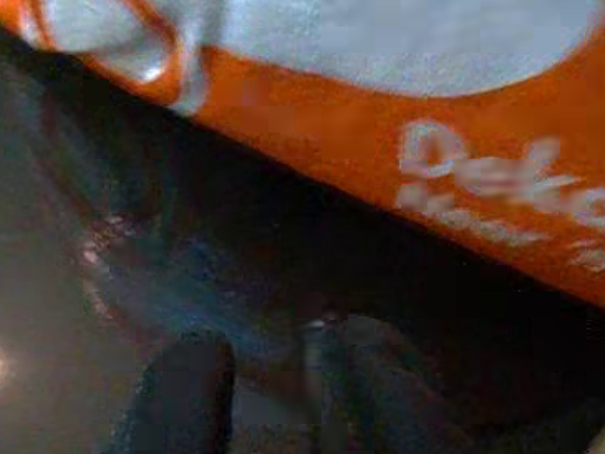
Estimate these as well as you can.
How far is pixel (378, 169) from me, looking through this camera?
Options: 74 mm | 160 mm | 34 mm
160 mm
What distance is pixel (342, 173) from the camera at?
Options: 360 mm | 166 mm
166 mm
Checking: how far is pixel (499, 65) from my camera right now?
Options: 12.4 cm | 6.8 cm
12.4 cm
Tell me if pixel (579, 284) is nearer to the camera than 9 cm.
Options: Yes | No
No
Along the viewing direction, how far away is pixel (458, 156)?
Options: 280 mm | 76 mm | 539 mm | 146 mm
146 mm
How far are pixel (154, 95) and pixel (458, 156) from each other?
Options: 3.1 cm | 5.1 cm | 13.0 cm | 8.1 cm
8.1 cm
